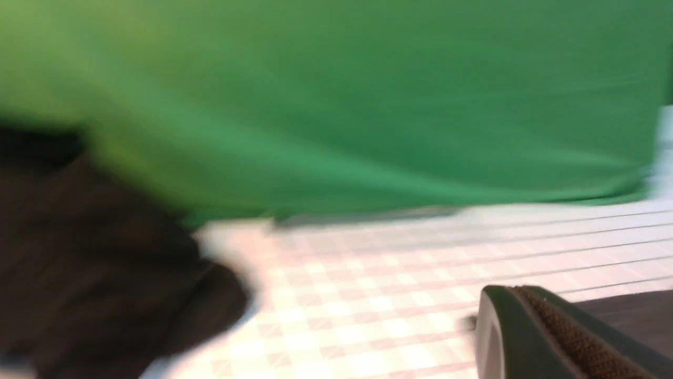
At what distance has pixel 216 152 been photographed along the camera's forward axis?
630mm

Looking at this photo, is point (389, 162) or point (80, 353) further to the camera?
point (389, 162)

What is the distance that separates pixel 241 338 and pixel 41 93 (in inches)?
14.86

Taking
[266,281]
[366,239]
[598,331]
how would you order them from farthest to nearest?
[366,239] > [266,281] > [598,331]

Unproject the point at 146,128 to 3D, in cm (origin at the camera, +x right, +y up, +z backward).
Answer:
(-24.0, 8.4, -59.7)

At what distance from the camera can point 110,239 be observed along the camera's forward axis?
0.385 m

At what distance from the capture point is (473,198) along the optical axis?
2.490 feet

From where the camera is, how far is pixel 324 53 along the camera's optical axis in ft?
2.020

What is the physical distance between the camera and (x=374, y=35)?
24.49 inches

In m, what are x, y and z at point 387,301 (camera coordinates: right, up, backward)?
(0.051, -0.111, -0.499)

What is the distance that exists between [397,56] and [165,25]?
29.4cm

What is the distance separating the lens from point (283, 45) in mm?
599

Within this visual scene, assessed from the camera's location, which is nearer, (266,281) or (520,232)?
(266,281)

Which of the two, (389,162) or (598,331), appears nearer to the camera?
(598,331)

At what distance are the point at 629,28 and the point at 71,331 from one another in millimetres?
804

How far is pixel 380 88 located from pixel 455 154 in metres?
0.163

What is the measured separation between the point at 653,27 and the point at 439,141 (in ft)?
1.214

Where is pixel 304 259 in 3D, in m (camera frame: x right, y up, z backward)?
(-0.041, -0.077, -0.566)

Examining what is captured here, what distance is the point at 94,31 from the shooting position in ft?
1.771

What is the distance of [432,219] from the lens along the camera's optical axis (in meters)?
0.707

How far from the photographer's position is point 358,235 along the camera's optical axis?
2.084ft

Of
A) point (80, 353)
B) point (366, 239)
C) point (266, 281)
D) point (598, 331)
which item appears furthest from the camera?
point (366, 239)

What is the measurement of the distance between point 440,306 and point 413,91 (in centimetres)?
31.2
